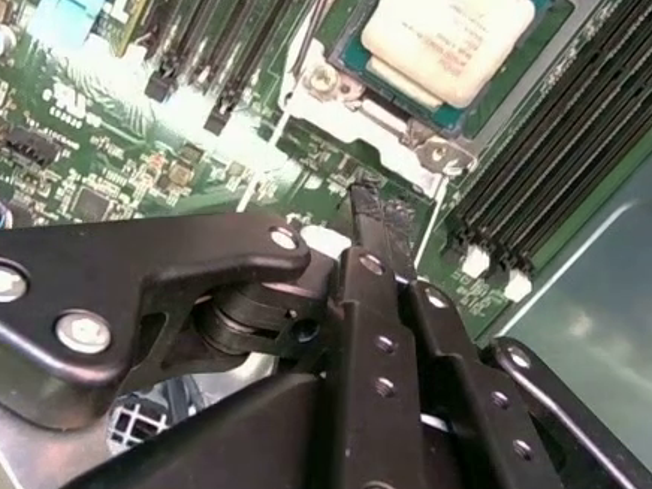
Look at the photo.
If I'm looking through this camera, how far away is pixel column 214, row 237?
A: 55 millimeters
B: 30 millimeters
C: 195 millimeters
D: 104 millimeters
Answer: D: 104 millimeters
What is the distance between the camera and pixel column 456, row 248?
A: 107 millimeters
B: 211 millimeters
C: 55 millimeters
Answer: B: 211 millimeters
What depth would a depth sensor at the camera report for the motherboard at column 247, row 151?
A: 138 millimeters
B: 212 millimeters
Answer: B: 212 millimeters
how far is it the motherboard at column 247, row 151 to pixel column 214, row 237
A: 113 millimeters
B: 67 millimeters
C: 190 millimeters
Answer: A: 113 millimeters
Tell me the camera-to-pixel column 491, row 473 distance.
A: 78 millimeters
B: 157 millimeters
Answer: A: 78 millimeters
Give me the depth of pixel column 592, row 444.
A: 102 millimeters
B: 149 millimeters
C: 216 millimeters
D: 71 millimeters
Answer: A: 102 millimeters
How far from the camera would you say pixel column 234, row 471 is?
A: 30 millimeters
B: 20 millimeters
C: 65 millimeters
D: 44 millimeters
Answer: C: 65 millimeters
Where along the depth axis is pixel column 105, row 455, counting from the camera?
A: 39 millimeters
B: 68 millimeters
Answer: B: 68 millimeters
